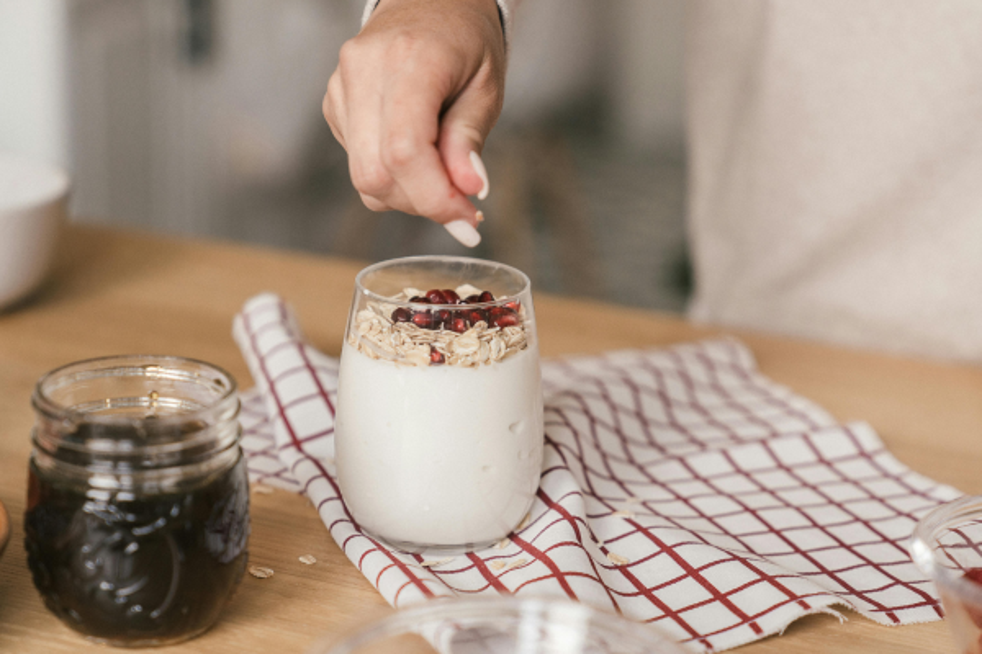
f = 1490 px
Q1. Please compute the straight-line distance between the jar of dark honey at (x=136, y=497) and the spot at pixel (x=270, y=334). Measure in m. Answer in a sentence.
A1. Going straight from the jar of dark honey at (x=136, y=497) to the spot at pixel (x=270, y=334) covers 0.252m.

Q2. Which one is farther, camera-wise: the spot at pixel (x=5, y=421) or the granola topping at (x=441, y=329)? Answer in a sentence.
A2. Of the spot at pixel (x=5, y=421) and the granola topping at (x=441, y=329), the one farther from the camera is the spot at pixel (x=5, y=421).

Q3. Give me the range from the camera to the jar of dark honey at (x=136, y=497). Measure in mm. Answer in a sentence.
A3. The range from the camera to the jar of dark honey at (x=136, y=497) is 526mm.

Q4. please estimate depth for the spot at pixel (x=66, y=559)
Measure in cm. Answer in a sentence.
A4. The estimated depth of the spot at pixel (x=66, y=559) from the camera is 53.0cm.

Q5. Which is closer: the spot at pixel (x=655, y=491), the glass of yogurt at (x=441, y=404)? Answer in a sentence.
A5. In this photo, of the spot at pixel (x=655, y=491) and the glass of yogurt at (x=441, y=404), the one closer to the camera is the glass of yogurt at (x=441, y=404).

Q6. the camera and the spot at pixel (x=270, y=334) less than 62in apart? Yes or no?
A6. Yes.

